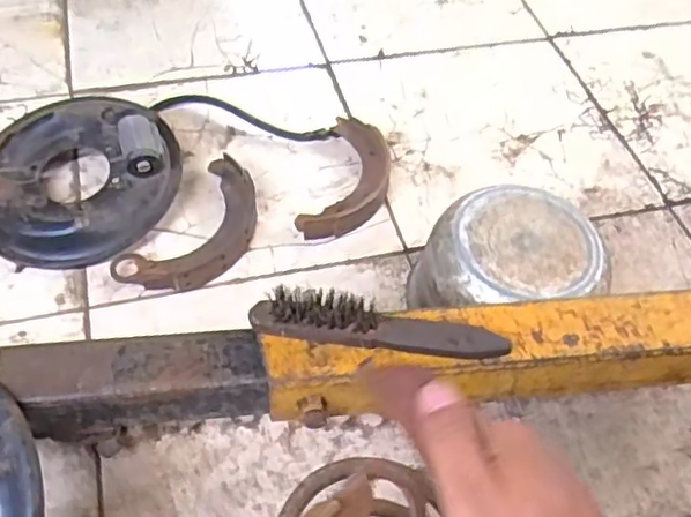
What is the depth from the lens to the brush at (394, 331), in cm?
65.6
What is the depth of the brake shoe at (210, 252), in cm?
92.8
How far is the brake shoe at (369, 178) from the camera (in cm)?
100.2
